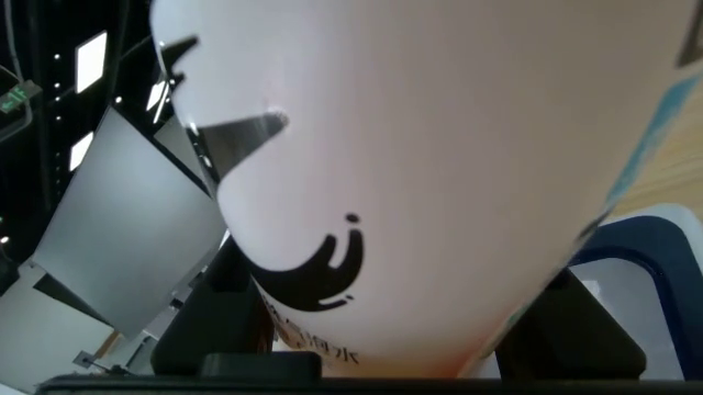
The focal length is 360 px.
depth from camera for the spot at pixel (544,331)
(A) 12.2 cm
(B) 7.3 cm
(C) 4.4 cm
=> B
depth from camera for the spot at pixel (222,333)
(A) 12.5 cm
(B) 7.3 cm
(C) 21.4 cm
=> B
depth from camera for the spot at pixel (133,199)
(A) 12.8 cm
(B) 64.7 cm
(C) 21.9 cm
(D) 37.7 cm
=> B
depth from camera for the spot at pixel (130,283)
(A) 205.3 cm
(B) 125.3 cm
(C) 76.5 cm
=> C
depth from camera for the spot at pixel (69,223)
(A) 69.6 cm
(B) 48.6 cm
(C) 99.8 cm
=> A
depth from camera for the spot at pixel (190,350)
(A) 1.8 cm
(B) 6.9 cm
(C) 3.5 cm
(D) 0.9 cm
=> B
